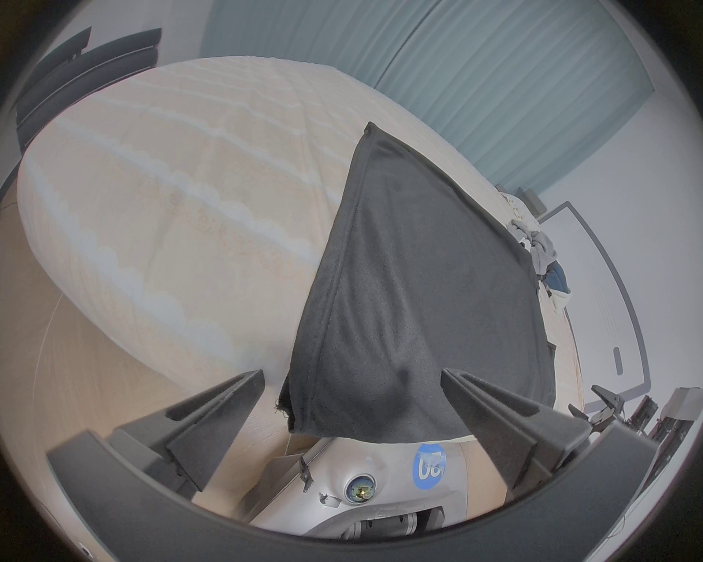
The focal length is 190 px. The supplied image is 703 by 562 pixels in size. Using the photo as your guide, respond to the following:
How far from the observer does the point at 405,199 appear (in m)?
0.22

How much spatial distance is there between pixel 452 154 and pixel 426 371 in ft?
3.05

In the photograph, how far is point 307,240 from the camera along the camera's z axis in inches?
5.24

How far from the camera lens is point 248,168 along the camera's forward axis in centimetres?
13.4

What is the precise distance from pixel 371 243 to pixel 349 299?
57mm

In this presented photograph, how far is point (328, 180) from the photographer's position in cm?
17.4

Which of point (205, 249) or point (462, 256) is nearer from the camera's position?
point (205, 249)

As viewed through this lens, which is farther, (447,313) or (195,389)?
(447,313)

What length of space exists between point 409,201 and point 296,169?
139 mm

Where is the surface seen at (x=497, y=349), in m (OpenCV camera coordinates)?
(0.189, 0.088, 0.199)

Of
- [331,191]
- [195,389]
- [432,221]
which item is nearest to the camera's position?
[195,389]

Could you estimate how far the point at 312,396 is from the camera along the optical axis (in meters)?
0.10

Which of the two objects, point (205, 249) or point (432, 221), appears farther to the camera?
point (432, 221)

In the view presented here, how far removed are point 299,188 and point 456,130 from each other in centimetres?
165.5

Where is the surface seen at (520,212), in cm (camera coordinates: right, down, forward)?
(116.6, -47.7, 98.6)

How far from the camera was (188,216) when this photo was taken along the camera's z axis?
9.6cm

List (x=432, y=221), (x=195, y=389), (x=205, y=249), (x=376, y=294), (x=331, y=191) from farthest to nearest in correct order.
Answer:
(x=432, y=221), (x=331, y=191), (x=376, y=294), (x=205, y=249), (x=195, y=389)

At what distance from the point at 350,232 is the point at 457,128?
1.66 metres

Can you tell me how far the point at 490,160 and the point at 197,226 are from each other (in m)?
1.93

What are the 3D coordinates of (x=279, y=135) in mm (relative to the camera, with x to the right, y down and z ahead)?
(-78, -163, 173)

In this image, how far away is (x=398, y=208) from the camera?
0.20 meters

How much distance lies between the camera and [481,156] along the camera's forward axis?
118.4 cm

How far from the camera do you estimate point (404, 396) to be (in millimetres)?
117
